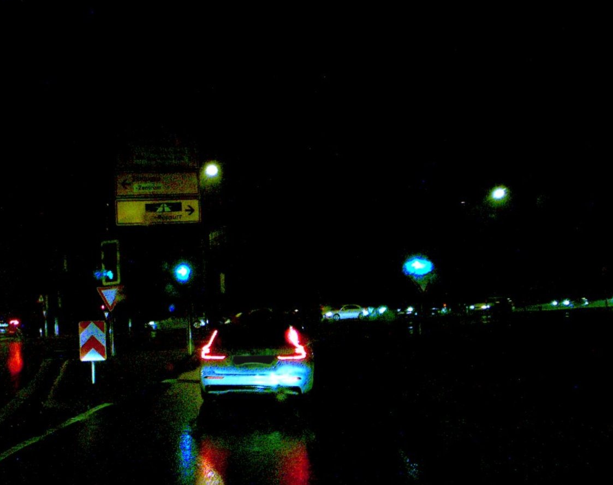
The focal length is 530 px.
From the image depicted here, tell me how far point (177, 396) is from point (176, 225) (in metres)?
9.78

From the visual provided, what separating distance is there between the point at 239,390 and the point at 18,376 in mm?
7200

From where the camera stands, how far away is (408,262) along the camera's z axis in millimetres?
18466

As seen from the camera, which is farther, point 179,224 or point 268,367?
point 179,224

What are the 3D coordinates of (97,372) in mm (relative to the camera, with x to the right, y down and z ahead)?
(-4716, 2822, 11074)

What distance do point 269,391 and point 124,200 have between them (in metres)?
9.53

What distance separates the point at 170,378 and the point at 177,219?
18.9ft

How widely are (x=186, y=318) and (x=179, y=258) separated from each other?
517 cm

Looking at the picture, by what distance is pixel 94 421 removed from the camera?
21.7ft

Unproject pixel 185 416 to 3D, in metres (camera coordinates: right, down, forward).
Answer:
(-1.77, 2.46, 7.28)

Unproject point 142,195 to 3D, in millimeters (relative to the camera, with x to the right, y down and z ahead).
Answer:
(-4876, -1390, 15185)

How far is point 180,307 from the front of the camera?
5002cm

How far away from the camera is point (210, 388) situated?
296 inches

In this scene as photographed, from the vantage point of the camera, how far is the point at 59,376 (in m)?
11.2

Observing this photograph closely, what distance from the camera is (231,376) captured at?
7.55 metres

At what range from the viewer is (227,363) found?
7.61m

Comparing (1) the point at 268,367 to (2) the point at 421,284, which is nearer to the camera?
(1) the point at 268,367

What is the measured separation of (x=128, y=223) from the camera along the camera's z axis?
14.9 metres

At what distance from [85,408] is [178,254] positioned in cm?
3009

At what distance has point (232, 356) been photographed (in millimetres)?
7526
